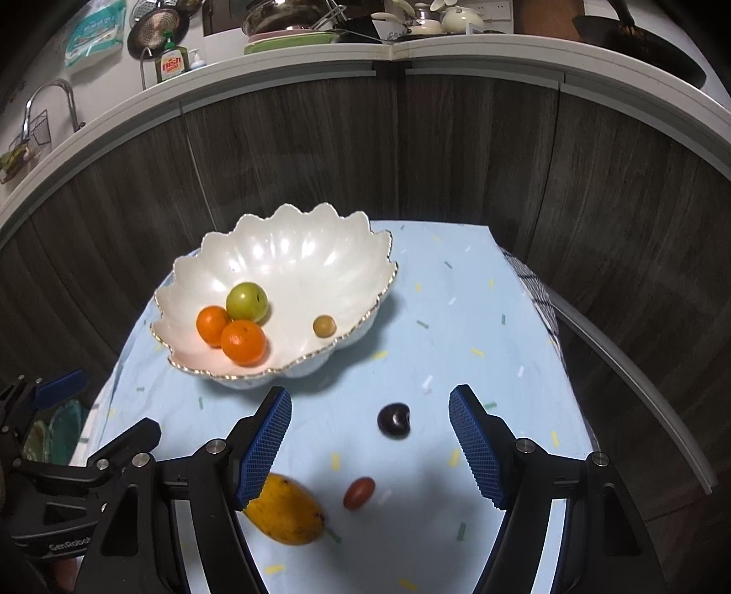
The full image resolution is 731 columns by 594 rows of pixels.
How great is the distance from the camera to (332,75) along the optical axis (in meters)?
0.40

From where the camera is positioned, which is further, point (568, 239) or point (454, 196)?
point (454, 196)

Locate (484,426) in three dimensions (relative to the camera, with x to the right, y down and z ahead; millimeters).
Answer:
(39, 38, 84)

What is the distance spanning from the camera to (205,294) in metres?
0.33

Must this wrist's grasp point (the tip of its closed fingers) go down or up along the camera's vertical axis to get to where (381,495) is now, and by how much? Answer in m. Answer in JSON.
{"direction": "down", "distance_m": 0.102}

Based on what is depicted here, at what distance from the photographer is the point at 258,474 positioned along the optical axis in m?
0.07

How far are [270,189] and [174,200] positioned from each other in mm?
198

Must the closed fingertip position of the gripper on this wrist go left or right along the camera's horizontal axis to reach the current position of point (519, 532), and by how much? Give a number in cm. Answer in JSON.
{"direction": "right", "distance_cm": 3.3}

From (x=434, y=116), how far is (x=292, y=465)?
23.17 inches

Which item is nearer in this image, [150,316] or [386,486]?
[386,486]

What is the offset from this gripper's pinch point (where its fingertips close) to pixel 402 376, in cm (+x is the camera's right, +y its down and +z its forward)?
(3.0, 2.1, 13.0)

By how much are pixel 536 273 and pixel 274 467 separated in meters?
0.46

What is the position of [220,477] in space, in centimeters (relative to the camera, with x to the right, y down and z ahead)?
(-4.3, 4.7, 6.3)

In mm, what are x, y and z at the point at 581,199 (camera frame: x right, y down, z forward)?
(286, -155, 277)

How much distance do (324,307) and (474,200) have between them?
1.141ft

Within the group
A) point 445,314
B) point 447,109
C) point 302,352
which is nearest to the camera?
point 302,352

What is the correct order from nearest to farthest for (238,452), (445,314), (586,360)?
(238,452) < (445,314) < (586,360)

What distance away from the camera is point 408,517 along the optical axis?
0.17 meters

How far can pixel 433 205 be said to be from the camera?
0.57 meters

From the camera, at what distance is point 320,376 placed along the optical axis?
0.871ft

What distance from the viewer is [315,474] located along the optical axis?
0.20 meters

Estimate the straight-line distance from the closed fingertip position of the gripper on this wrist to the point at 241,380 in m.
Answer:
0.12

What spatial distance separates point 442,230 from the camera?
432mm

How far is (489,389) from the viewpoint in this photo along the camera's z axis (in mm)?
239

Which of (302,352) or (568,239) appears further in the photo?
(568,239)

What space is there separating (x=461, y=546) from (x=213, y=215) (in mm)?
620

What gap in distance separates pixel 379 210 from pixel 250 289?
0.49 metres
